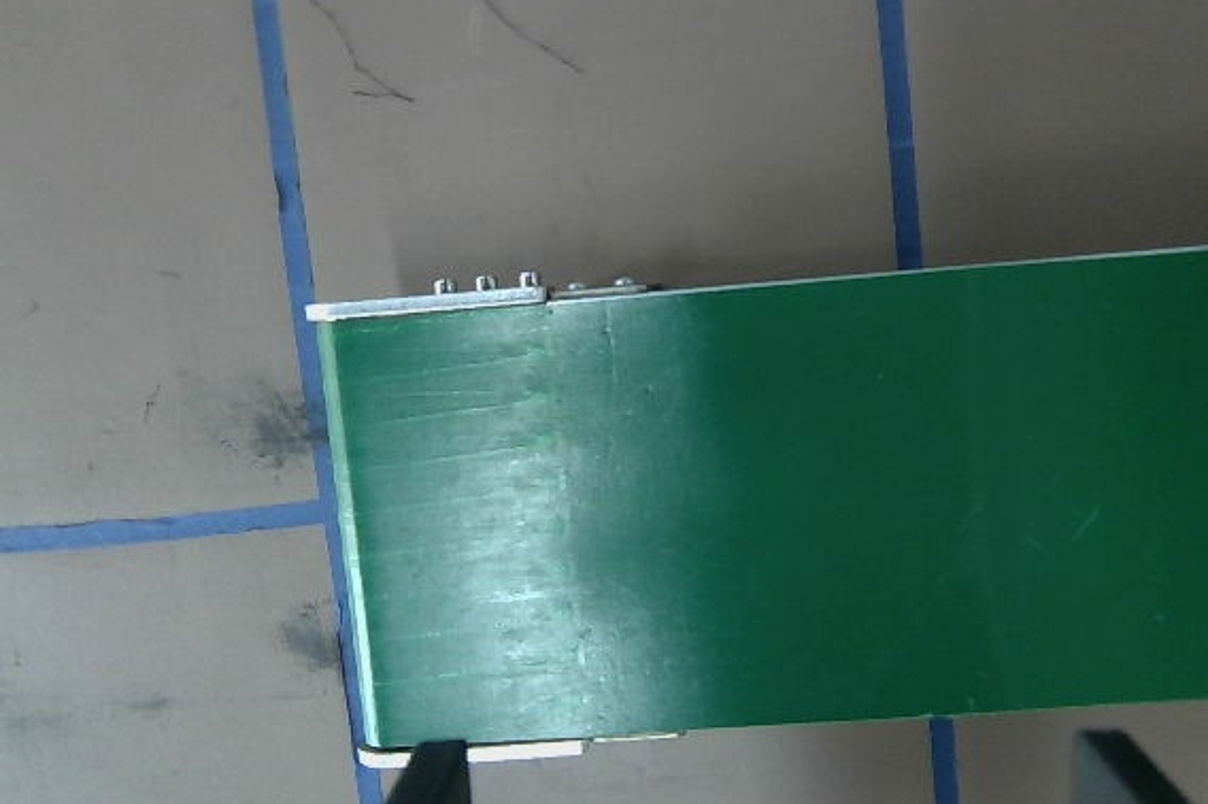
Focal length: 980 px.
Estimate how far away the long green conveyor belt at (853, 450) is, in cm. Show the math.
Real span ≈ 14.8 cm
Endpoints: (839, 278), (875, 717)
Apparent span = sqrt((875 - 839)^2 + (717 - 278)^2) = 440 px
Depth = focal length * real span / apparent span = 980 * 14.8 / 440 = 33.0 cm
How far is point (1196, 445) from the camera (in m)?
0.323
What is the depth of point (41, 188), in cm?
39.5
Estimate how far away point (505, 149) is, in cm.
38.7
